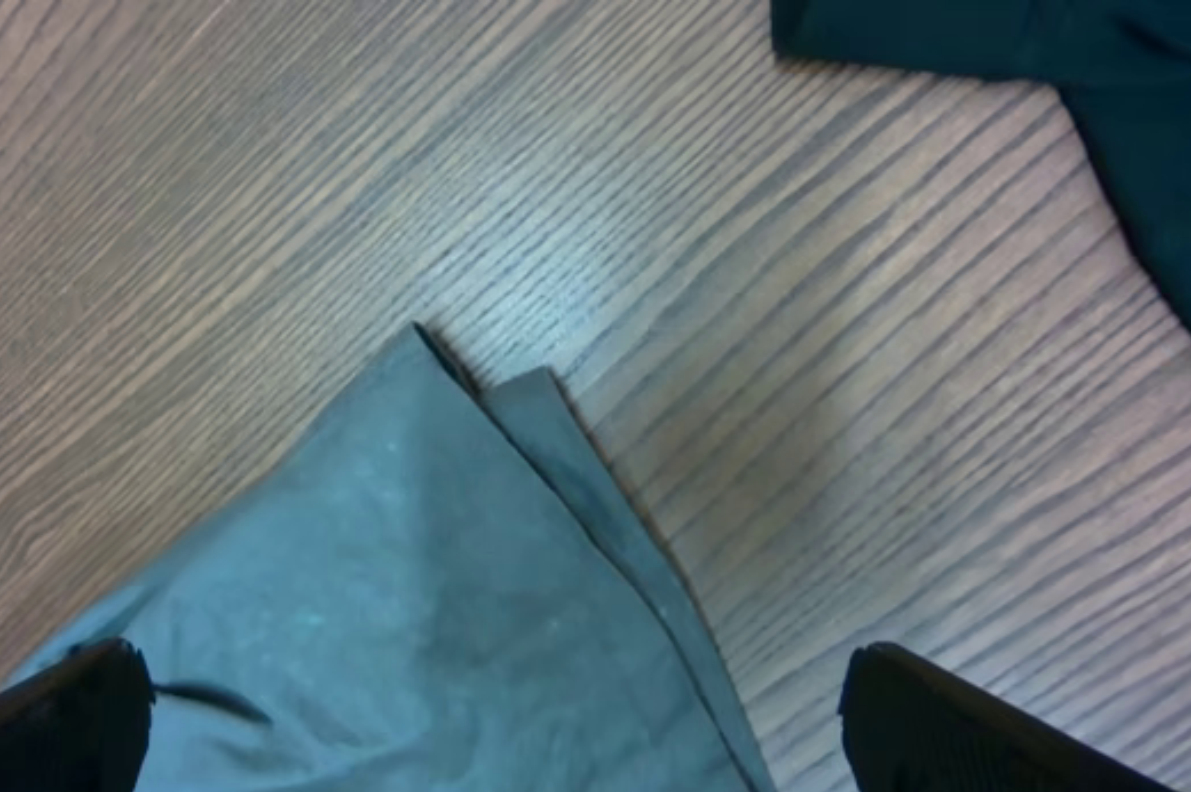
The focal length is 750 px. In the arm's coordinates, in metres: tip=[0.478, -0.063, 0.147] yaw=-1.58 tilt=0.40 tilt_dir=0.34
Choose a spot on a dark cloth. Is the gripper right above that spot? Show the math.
Dark cloth: at (1134, 56)
Going straight down, the gripper lands at: (562, 490)
Error right in the picture ≈ 0.161 m
Error up in the picture ≈ 0.129 m
Picture right, in the arm's axes = (cos(yaw), sin(yaw)) = (cos(-1.58), sin(-1.58)) = (-0.009, -1.000)
Picture up, in the arm's axes = (-sin(yaw), cos(yaw)) = (1.000, -0.009)
Move = error right · picture right + error up · picture up = 0.161 · (-0.009, -1.000) + 0.129 · (1.000, -0.009) = (0.128, -0.162) m
Goal = tip + move = (0.478, -0.063) + (0.128, -0.162) = (0.606, -0.225) m
Distance to move = √(0.128² + (-0.162)²) = 0.206 m
Lined up (within 0.02 m)? 0.206 ≥ 0.02, so no
